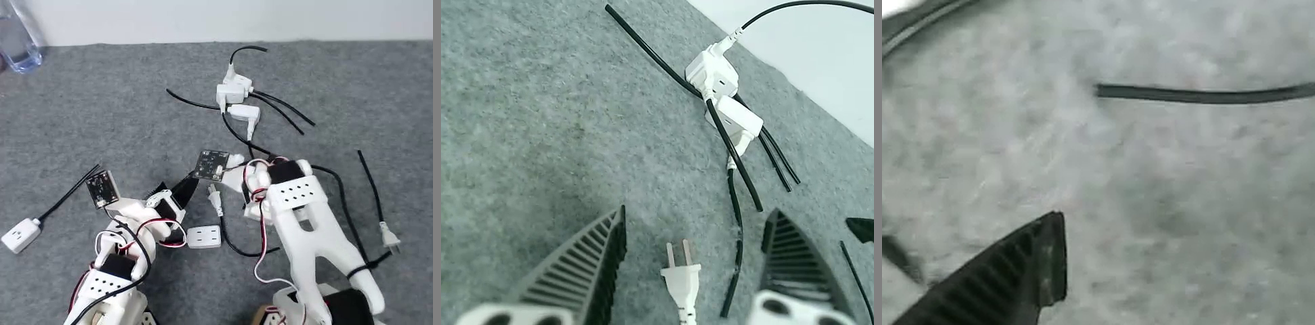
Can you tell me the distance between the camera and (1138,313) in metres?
0.192

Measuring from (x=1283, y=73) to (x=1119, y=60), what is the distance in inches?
1.90

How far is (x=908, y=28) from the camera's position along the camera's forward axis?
14.9 centimetres

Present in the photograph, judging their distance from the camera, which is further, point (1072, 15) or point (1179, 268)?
point (1179, 268)

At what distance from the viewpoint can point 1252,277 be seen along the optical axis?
0.627 ft

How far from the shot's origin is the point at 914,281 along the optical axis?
7.01 inches

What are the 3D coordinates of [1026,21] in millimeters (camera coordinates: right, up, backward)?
(-19, 37, -152)

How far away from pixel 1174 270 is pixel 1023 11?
93 mm

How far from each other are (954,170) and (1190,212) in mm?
72

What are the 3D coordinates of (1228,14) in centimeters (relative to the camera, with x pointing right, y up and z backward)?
(3.6, 4.1, -15.7)

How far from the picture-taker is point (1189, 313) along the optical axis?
19.4 cm

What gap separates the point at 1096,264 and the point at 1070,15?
0.254ft

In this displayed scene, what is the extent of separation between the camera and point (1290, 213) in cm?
18.4

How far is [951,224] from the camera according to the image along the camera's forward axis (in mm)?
172

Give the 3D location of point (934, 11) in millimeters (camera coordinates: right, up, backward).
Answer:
(-42, 38, -148)

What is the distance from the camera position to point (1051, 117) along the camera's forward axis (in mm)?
163

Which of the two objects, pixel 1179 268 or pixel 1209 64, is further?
pixel 1179 268

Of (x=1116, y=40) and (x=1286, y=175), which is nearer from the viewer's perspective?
(x=1116, y=40)

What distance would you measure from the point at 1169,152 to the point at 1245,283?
55 mm

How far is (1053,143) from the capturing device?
0.545ft

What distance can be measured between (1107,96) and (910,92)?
53mm
